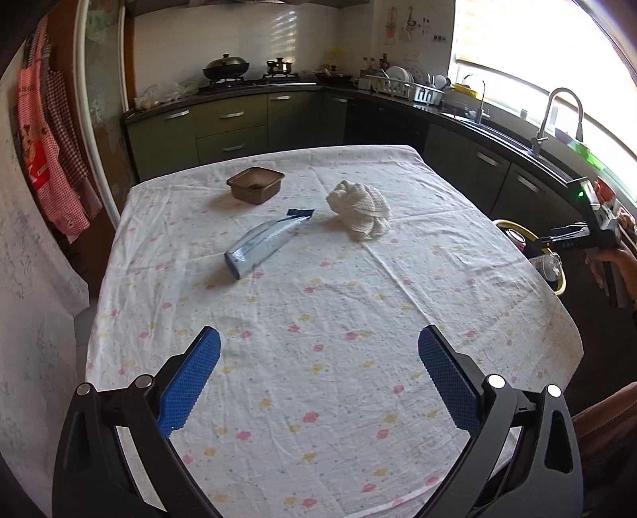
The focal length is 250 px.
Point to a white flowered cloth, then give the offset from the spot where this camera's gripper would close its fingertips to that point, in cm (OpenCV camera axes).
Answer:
(319, 319), offset (0.3, 1.4, 7.8)

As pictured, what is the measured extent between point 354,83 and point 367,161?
4.623ft

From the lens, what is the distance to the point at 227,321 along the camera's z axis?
0.201 m

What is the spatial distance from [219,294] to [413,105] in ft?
3.831

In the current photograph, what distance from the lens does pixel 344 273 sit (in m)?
0.249

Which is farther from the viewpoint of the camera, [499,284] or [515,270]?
[515,270]

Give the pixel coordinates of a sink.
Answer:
[514, 143]

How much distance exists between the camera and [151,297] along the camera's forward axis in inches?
8.26

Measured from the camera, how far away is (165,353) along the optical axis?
6.71 inches

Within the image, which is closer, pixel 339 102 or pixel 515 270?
pixel 515 270

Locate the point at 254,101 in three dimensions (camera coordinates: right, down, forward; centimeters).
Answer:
(-36.8, -97.1, 121.4)

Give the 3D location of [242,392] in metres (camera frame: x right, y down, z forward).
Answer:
(-0.054, 0.096, 0.158)

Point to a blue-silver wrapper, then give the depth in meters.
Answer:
(267, 241), 0.249 meters

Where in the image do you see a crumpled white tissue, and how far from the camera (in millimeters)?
[362,209], 291 millimeters

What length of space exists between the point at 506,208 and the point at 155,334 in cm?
101.9

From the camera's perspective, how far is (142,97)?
1005 millimetres

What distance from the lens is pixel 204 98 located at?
1056 mm

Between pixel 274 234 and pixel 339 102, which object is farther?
pixel 339 102

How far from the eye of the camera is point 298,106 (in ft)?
4.464

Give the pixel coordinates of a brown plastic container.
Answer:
(256, 183)

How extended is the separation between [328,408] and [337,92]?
1600 millimetres

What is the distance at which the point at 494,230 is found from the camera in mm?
332
